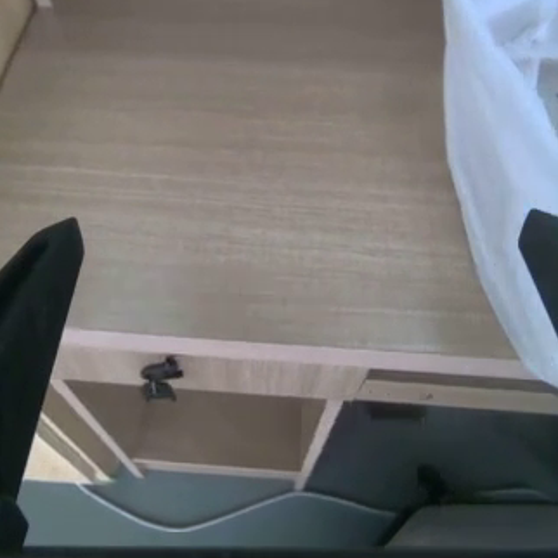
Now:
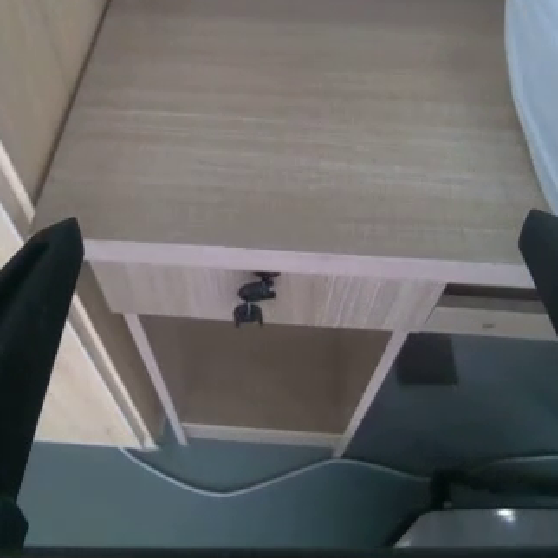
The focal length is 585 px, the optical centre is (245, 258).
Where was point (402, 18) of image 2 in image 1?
[341, 55]
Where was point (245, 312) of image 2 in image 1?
[151, 390]
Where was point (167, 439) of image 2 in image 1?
[120, 472]
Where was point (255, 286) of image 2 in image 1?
[158, 367]
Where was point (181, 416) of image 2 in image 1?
[131, 455]
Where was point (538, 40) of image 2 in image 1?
[469, 100]
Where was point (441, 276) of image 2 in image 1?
[362, 363]
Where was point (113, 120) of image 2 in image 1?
[10, 177]
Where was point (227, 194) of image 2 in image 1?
[126, 268]
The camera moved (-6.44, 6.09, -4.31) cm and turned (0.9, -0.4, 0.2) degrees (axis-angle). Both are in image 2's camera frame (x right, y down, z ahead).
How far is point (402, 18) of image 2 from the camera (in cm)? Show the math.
Same point in image 1: (341, 55)
Lens distortion: small
With the camera's turn undone = (341, 55) rotated by (-0.9, 0.4, -0.2) degrees = (344, 65)
Shift in x = 344 − 402 = -58 px
Pixels from centre = 344 − 245 = 99 px
Depth = (focal length × move right − pixels from centre × move ahead) / shift = (585 × (-6.44) − 99 × (-4.31)) / (-58) = (-3767.4 − (-426.69)) / (-58) = -3340.71 / (-58) = 57.6 cm
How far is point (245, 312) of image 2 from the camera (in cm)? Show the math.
Same point in image 1: (151, 390)
Lens distortion: small
With the camera's turn undone = (151, 390) rotated by (-0.9, 0.4, -0.2) degrees = (155, 400)
Shift in x = 155 − 245 = -90 px
Pixels from centre = 155 − 245 = -90 px
Depth = (focal length × move right − pixels from centre × move ahead) / shift = (585 × (-6.44) − (-90) × (-4.31)) / (-90) = (-3767.4 − 387.9) / (-90) = -4155.3 / (-90) = 46.2 cm
